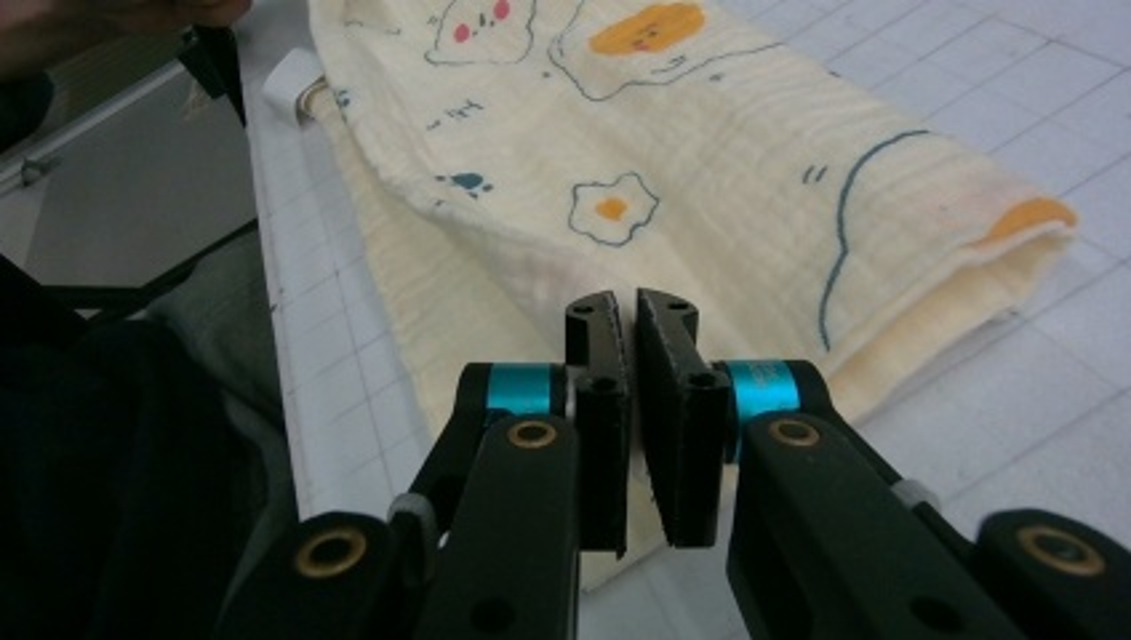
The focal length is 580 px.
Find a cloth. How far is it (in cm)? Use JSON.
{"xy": [694, 148], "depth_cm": 16.9}
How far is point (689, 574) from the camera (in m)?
0.116
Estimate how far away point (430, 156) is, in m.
0.212
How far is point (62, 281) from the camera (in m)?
1.616
